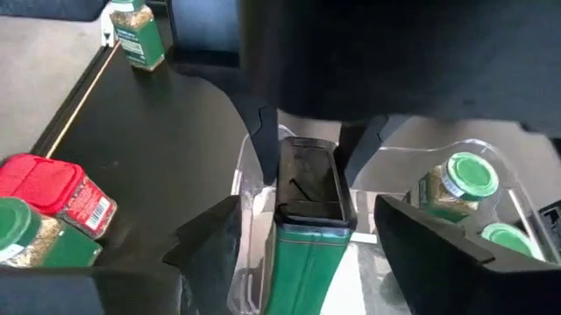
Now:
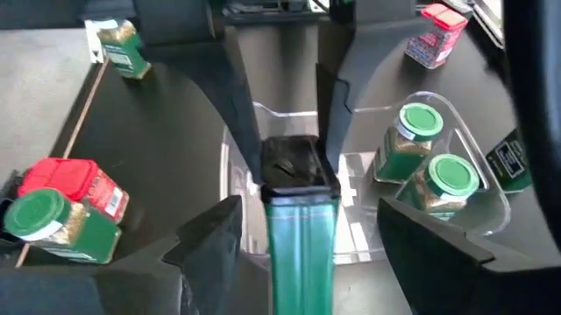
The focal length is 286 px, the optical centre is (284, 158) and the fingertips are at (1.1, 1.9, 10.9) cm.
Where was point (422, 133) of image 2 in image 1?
[470, 191]
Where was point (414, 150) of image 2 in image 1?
[456, 208]
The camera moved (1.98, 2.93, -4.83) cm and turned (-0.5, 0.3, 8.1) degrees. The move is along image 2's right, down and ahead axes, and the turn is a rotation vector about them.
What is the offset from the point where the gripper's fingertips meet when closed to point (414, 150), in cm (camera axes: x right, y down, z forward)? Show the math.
Same point in image 1: (456, 208)
Lens distortion: small
Without the rotation = (456, 208) rotated by (0.5, -0.3, -8.1) degrees = (459, 181)
Shift in x = 459 - 414 = 45 px
Pixels from centre = 459 - 284 = 175 px
Depth = (focal length · move right - pixels from centre · move ahead) / shift = (286 · 1.98 - 175 · (-4.83)) / 45 = (566.28 - (-845.25)) / 45 = 1411.53 / 45 = 31.4 cm
Right of the camera = (x - centre x) · depth / focal length = (414 - 284) · 31.4 / 286 = 14.3 cm
Down from the camera = (y - centre y) · depth / focal length = (150 - 158) · 31.4 / 286 = -0.9 cm
From the fingertips = (right, down, depth) - fingertips = (14.3, -0.9, 31.4) - (1.1, 1.9, 10.9) = (13.2, -2.8, 20.5) cm
Between the fingers? no
